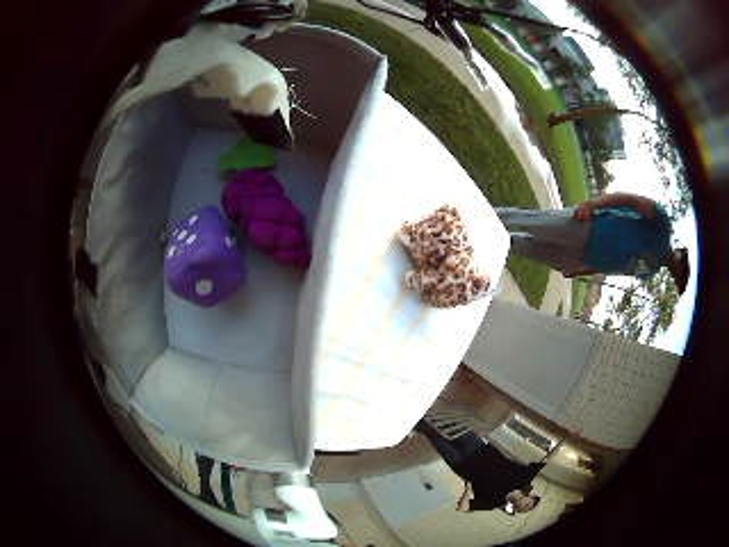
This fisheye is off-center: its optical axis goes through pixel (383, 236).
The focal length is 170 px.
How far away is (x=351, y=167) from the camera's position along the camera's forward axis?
7.3 cm

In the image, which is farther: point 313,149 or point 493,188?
point 493,188

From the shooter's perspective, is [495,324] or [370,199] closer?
[370,199]

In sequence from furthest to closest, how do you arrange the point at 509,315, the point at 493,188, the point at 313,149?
the point at 493,188
the point at 509,315
the point at 313,149

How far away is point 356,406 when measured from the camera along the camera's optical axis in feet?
0.858

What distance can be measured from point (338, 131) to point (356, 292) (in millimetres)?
209

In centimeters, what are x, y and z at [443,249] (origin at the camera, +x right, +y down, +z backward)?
(8.5, -0.1, -22.6)

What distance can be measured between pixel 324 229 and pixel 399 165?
21.1 centimetres

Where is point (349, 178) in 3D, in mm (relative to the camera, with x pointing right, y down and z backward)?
(-14, -32, -73)

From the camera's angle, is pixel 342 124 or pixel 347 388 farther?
pixel 347 388

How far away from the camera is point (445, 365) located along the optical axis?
1.162ft

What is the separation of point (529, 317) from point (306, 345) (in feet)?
6.348

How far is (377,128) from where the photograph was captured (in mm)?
238

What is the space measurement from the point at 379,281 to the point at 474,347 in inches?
73.68

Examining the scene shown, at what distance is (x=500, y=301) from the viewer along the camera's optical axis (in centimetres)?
156.3

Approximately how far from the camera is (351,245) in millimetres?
238

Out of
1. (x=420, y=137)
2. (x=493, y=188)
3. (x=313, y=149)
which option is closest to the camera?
(x=313, y=149)

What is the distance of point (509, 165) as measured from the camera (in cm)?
166.3

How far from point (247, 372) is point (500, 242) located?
588 millimetres

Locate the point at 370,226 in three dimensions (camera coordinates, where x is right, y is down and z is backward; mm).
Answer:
(-14, -34, -247)

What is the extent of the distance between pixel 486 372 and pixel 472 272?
1.778 metres

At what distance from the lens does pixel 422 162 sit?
276mm

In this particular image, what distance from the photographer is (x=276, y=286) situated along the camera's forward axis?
0.192 meters
